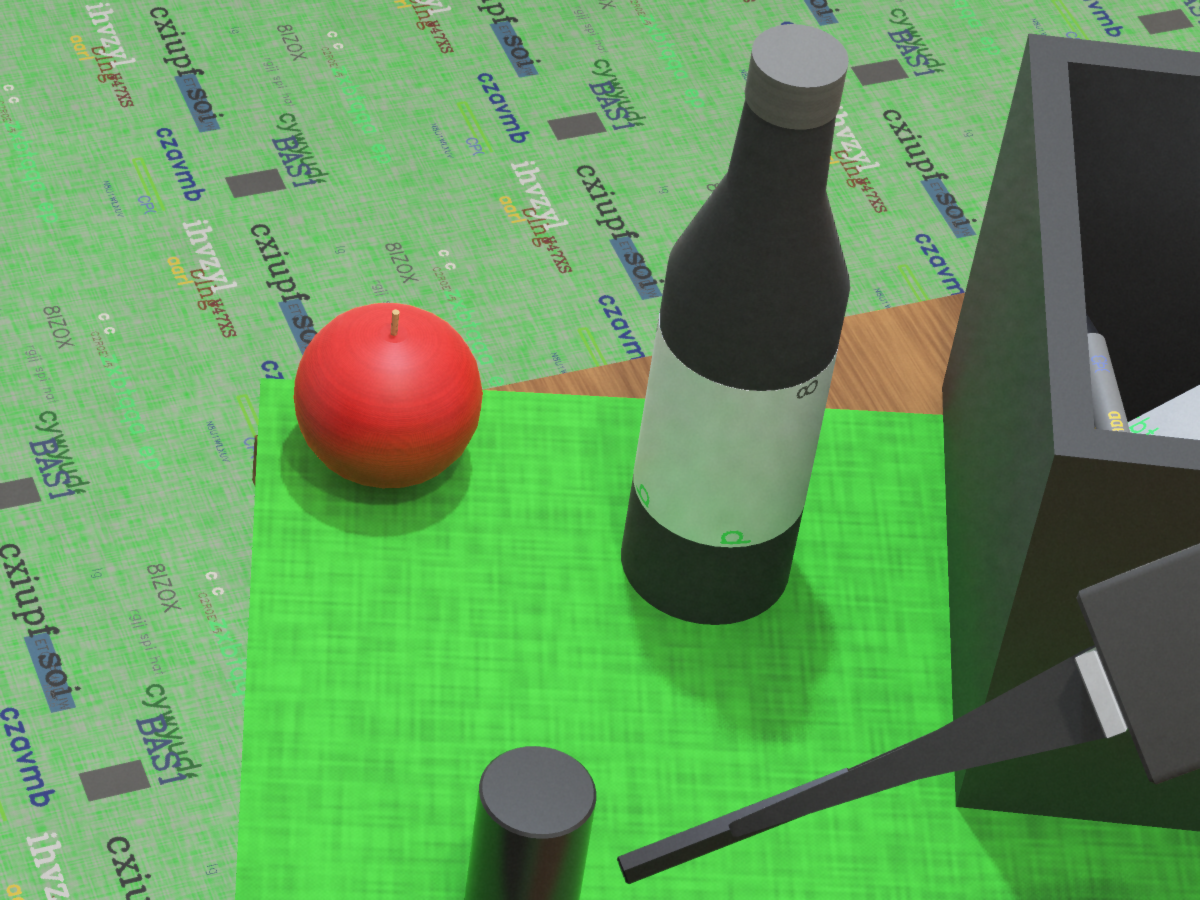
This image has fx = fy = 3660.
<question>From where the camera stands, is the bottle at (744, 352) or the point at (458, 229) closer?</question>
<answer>The bottle at (744, 352).</answer>
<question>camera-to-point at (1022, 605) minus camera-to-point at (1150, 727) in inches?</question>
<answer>9.0 inches.</answer>
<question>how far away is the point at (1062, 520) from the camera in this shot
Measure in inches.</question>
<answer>44.2 inches.</answer>
